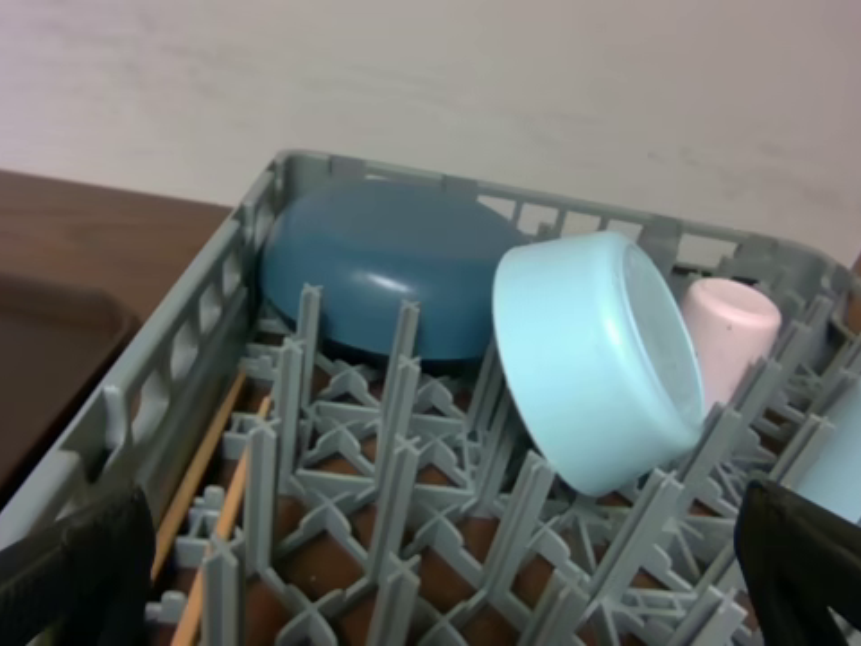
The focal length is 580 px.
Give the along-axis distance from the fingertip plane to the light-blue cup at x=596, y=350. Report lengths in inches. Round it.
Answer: About 5 inches
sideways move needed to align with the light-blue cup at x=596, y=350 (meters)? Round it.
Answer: Right: 0.06 meters
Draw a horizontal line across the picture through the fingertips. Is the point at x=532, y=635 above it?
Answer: No
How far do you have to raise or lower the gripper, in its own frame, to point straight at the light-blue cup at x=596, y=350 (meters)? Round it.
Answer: Down: 0.03 meters
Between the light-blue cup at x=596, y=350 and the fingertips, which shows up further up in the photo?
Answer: The light-blue cup at x=596, y=350
